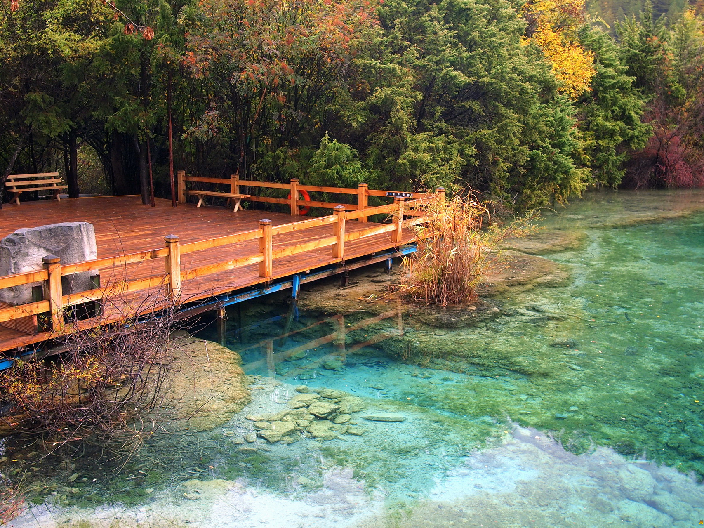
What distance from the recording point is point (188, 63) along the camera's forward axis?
14.5m

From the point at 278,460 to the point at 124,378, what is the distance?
75.8 inches

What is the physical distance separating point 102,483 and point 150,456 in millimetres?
540

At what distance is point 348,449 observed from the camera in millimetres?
6584

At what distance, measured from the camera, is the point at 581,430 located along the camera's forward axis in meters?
7.02

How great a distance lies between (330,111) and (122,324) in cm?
1109

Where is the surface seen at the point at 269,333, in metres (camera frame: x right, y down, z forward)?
(-1.23, 1.04, 10.22)

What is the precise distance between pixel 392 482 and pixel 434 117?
13370 mm

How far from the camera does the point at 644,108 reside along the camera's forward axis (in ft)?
93.5

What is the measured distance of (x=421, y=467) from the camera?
6.26m

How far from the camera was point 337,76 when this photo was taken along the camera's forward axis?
54.5ft

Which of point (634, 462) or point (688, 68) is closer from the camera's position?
point (634, 462)

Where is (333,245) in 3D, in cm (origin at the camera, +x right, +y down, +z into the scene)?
(-31, -32, 1180)

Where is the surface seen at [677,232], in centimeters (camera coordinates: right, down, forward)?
(895, -88, 1862)

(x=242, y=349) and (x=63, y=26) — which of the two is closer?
(x=242, y=349)

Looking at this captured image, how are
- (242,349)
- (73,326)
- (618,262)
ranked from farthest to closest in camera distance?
(618,262) > (242,349) > (73,326)

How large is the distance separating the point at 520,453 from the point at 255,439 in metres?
2.58

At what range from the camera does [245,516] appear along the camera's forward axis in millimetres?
5485

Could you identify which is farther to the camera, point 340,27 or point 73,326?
point 340,27

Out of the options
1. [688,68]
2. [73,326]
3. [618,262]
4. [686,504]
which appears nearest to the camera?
[686,504]

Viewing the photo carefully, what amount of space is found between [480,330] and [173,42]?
925 centimetres

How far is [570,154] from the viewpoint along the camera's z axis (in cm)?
2270

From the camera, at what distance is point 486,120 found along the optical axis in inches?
727
